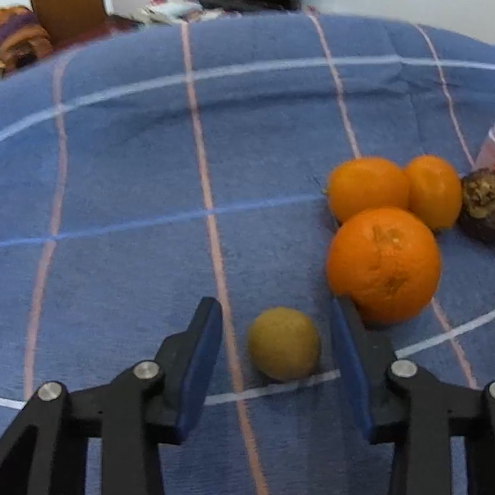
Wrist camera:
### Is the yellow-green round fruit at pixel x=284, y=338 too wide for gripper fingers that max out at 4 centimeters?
No

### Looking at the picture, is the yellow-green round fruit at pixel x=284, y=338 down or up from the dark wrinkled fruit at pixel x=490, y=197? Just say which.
Down

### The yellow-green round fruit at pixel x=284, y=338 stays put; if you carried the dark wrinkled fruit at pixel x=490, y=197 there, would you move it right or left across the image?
Left

